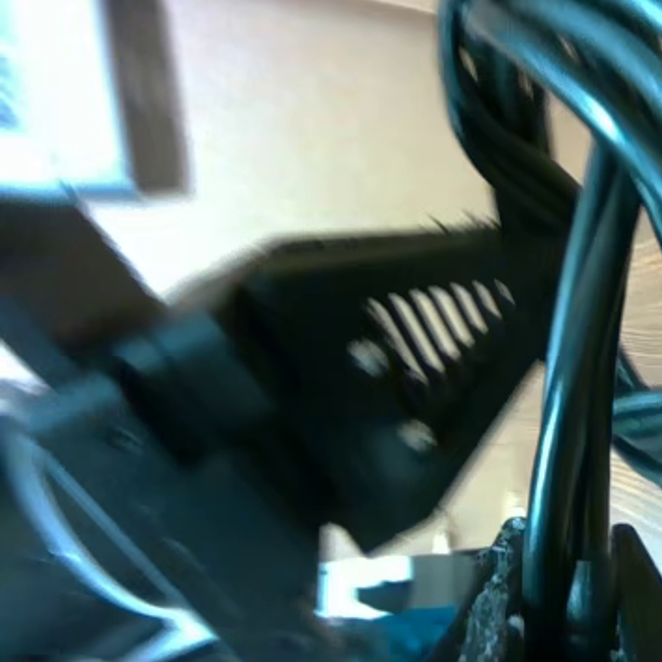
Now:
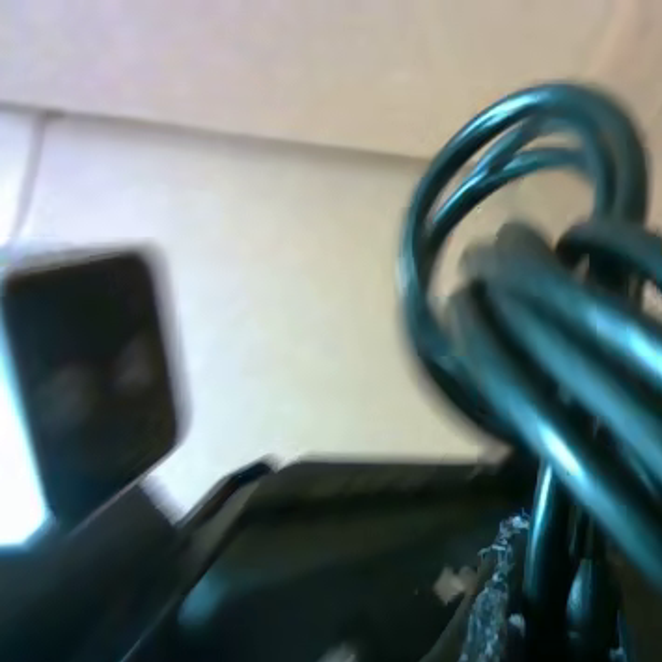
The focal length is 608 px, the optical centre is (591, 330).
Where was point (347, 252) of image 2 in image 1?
[324, 106]
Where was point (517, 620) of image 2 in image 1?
on the gripper
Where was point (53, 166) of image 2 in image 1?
out of view
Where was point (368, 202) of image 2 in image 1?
[347, 52]
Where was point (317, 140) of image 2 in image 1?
out of view
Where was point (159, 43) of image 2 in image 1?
out of view
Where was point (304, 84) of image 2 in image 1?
out of view
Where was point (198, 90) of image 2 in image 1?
out of view
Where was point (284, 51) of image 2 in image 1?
out of view
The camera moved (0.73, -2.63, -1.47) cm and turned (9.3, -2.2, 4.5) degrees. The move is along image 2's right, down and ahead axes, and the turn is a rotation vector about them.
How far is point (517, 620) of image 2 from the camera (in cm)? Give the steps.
Match in image 1: it moves with the camera, so can't triangulate
Depth by eye ≈ 6.5 cm
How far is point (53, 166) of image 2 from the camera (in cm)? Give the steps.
Match in image 1: out of view, so can't triangulate
Depth by eye ≈ 82.2 cm
